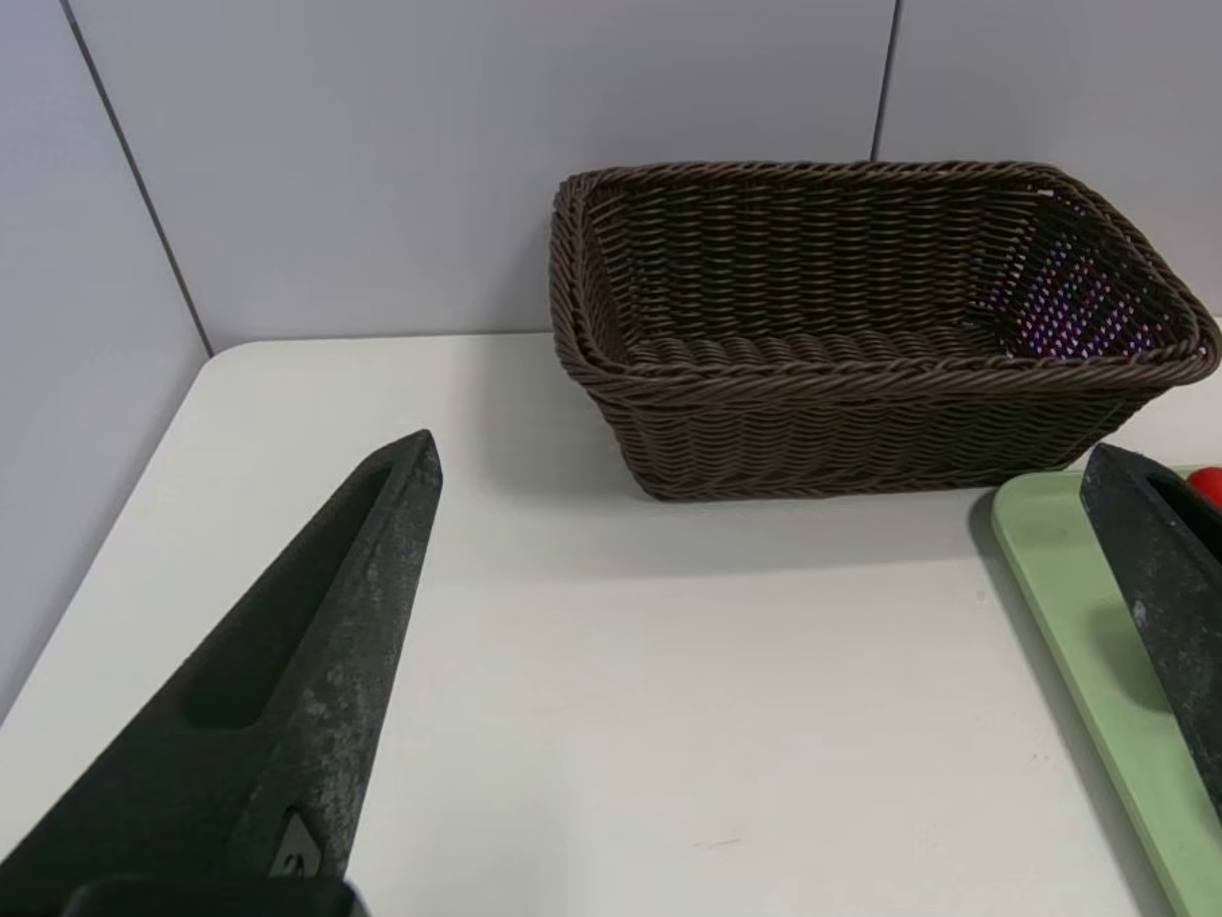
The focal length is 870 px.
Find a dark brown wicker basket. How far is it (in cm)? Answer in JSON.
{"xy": [883, 431], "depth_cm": 39.4}
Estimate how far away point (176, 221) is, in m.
0.479
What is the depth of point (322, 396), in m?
0.498
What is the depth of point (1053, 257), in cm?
49.2
